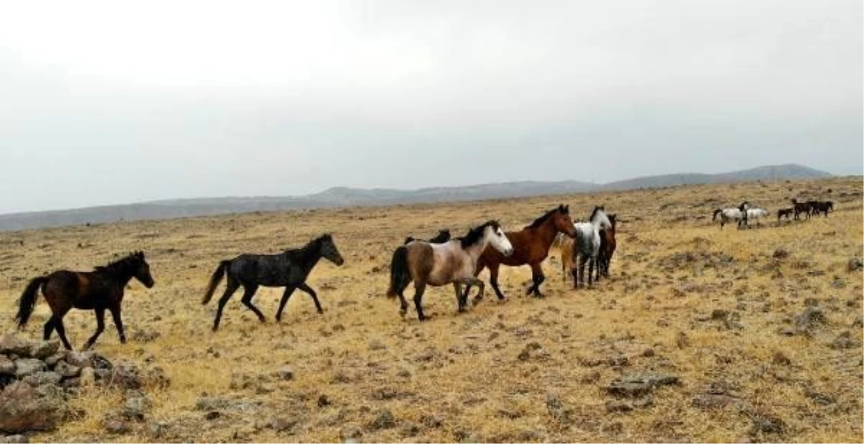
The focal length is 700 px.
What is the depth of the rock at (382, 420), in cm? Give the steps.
Edge pixels: (368, 424), (395, 424)
Real span ≈ 29.3 cm
Apparent span = 395 - 368 = 27 px
Depth = focal length · real span / apparent span = 700 · 29.3 / 27 = 759.6 cm
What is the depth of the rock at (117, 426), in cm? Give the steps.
Edge pixels: (104, 426), (130, 426)
Real span ≈ 30.3 cm
Apparent span = 130 - 104 = 26 px
Depth = focal length · real span / apparent span = 700 · 30.3 / 26 = 815.8 cm
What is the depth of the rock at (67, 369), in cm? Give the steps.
Edge pixels: (55, 366), (79, 375)
Real span ≈ 34.0 cm
Apparent span = √((79 - 55)² + (375 - 366)²) = 26 px
Depth = focal length · real span / apparent span = 700 · 34.0 / 26 = 915.4 cm
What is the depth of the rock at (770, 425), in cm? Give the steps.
Edge pixels: (752, 424), (785, 424)
Real span ≈ 31.6 cm
Apparent span = 785 - 752 = 33 px
Depth = focal length · real span / apparent span = 700 · 31.6 / 33 = 670.3 cm
